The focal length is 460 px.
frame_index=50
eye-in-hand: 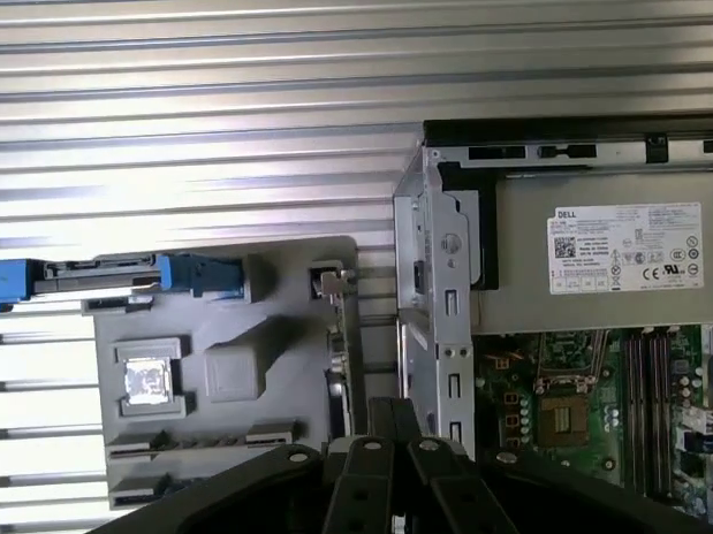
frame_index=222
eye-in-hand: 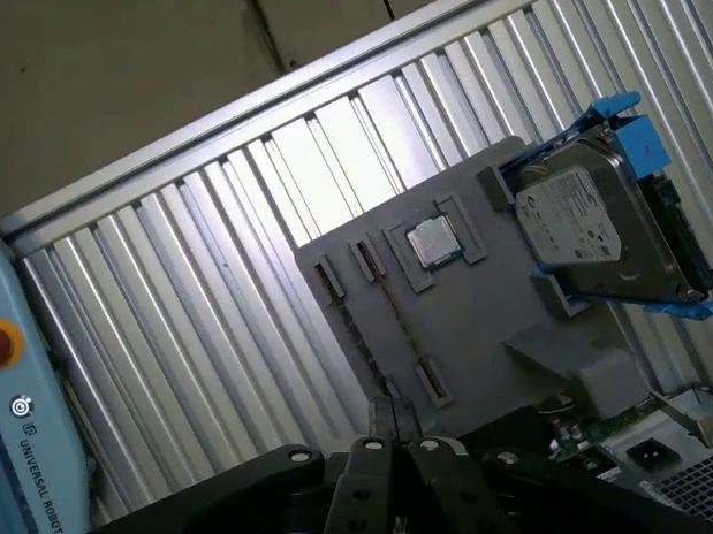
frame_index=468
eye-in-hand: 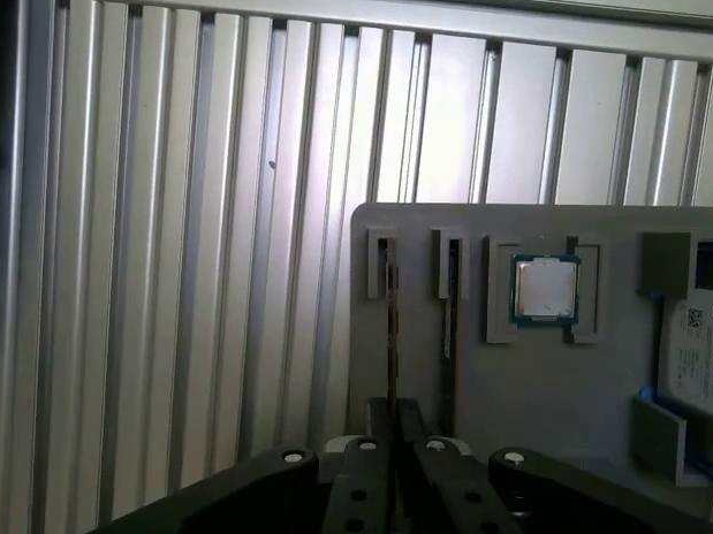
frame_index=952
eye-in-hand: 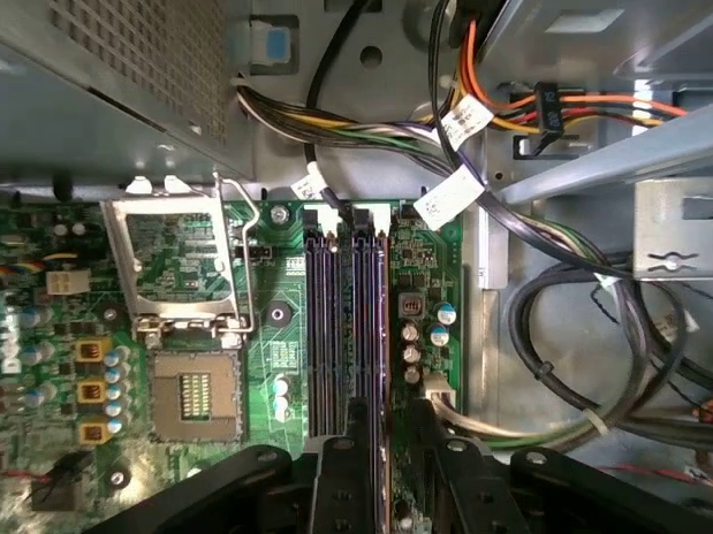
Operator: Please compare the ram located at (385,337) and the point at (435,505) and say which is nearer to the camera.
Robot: The point at (435,505).
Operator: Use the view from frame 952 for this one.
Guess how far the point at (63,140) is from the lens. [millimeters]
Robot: 120 millimetres.
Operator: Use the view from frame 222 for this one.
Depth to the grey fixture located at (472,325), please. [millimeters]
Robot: 361 millimetres.
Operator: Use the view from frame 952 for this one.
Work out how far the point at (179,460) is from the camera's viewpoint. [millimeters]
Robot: 205 millimetres.
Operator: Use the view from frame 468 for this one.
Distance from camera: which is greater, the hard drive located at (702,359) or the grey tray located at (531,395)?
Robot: The grey tray.
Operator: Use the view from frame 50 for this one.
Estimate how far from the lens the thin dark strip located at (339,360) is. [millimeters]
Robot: 302 millimetres.
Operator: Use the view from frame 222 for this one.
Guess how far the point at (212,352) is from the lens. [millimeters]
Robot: 368 millimetres.
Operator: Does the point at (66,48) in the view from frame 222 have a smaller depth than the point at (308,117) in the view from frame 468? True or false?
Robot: False.
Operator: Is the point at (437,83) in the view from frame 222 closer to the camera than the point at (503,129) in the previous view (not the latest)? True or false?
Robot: False.
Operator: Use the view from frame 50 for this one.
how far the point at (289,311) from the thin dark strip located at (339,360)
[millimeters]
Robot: 83 millimetres.
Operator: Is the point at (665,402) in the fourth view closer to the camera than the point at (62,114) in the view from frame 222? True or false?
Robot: True.
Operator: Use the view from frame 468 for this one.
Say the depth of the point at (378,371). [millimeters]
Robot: 256 millimetres.
